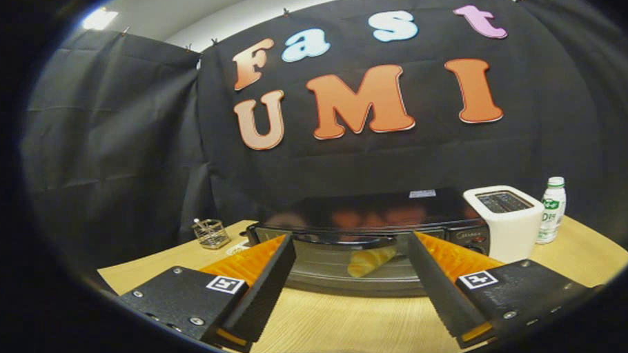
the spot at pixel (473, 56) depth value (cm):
49.8
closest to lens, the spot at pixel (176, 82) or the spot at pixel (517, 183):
spot at pixel (517, 183)
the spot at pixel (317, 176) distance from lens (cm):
82.8
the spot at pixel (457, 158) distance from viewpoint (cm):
60.7
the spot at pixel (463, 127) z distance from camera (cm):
57.6
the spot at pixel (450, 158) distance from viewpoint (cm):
61.6
